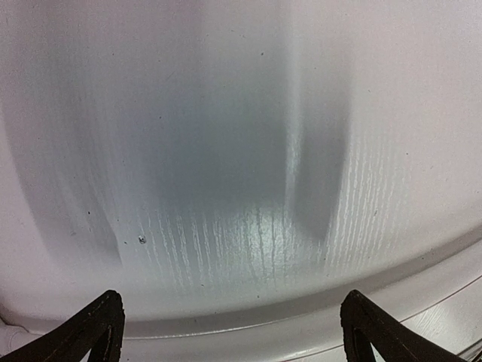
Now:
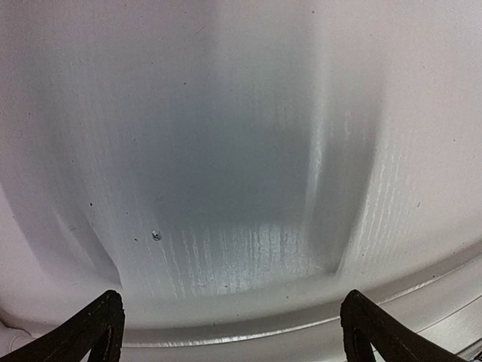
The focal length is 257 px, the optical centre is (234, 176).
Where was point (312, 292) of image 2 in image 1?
[280, 292]
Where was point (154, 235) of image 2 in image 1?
[140, 239]
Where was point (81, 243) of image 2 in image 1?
[80, 246]
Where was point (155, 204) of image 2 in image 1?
[140, 213]
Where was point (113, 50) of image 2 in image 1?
[105, 90]
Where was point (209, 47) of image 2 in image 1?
[179, 89]
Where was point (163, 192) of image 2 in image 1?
[146, 203]
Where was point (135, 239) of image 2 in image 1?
[125, 242]
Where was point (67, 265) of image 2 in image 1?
[67, 266]
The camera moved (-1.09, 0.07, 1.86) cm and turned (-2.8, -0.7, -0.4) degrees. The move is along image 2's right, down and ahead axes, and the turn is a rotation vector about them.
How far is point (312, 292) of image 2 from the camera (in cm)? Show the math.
In image 1: (280, 292)
Lens distortion: too large to triangulate
Depth ≈ 10.9 cm
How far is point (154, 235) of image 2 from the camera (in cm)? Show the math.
In image 1: (140, 239)
Lens distortion: too large to triangulate
Depth ≈ 8.9 cm
